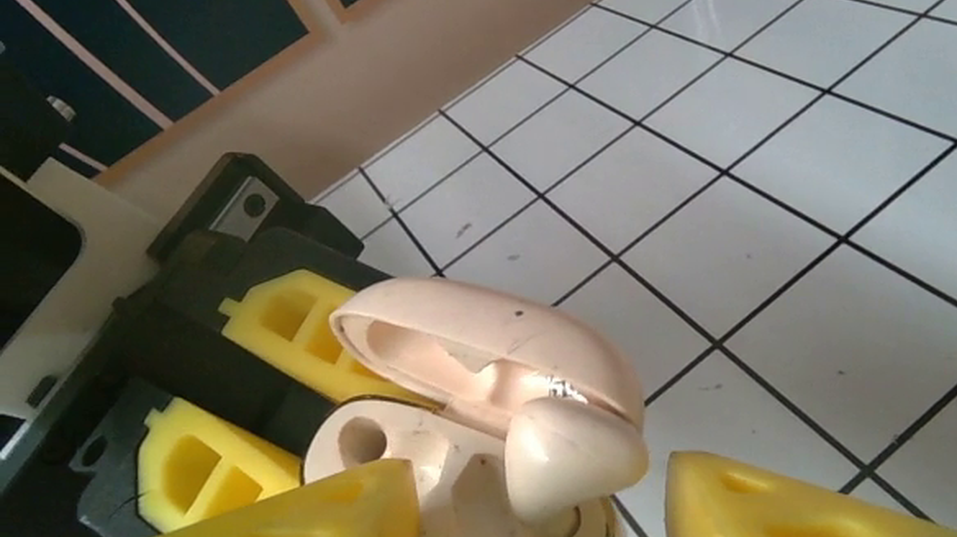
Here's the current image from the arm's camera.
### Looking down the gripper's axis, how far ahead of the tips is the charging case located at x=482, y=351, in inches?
About 0.4 in along the axis.

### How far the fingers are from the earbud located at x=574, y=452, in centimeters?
Something like 1.5 cm.

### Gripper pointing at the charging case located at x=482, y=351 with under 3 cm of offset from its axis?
yep

